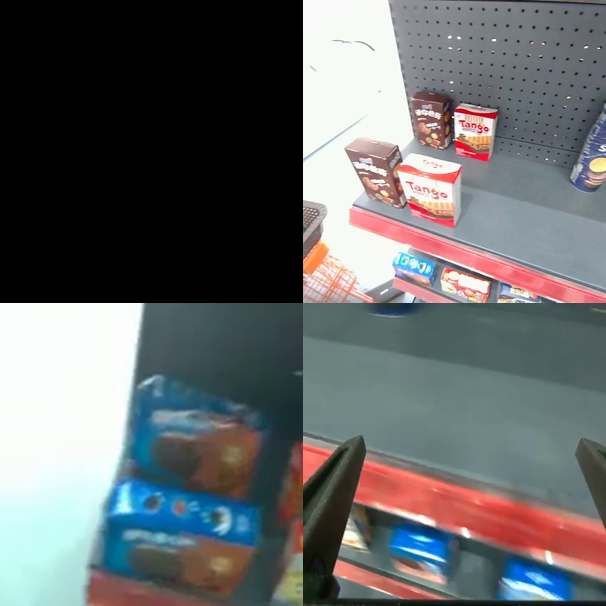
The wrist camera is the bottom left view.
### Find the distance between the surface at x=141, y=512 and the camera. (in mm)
584 millimetres

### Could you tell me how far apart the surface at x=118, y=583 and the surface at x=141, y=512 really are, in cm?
10 centimetres

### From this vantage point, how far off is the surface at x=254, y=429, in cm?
69 centimetres

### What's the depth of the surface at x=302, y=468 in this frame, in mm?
683 millimetres

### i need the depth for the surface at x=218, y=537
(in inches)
23 inches

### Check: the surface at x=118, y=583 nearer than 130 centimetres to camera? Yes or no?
yes

